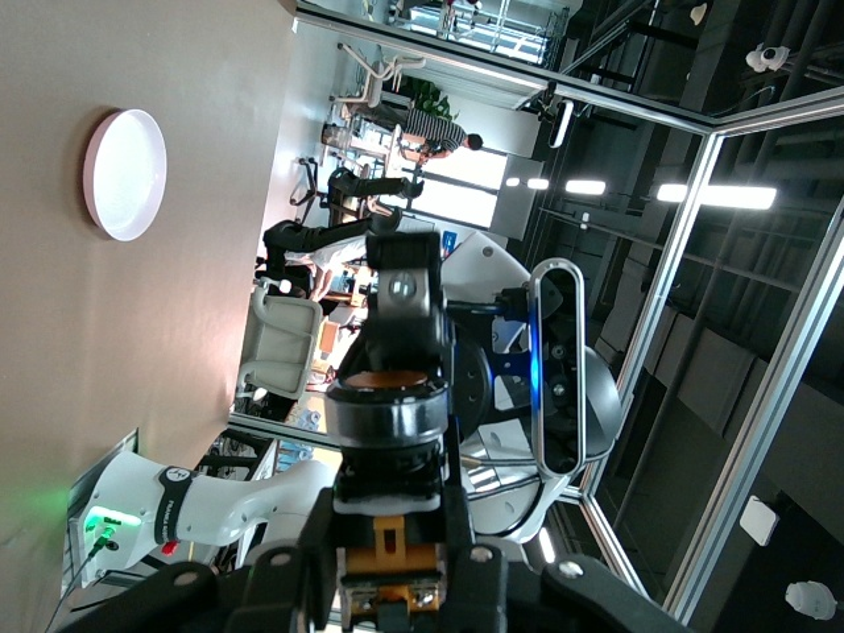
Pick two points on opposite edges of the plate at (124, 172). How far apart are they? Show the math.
Actual span ≈ 18.2 cm
Opposite edges: (124, 111), (124, 240)
Apparent span = 240 - 111 = 129 px
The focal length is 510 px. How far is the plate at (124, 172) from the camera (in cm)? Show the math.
Depth = focal length * actual span / apparent span = 510 * 18.2 / 129 = 72.0 cm
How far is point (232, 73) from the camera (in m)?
1.049
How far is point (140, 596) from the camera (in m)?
0.103
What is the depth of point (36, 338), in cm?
63.9
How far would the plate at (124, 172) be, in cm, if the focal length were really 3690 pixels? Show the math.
Depth = focal length * actual span / apparent span = 3690 * 18.2 / 129 = 520.6 cm
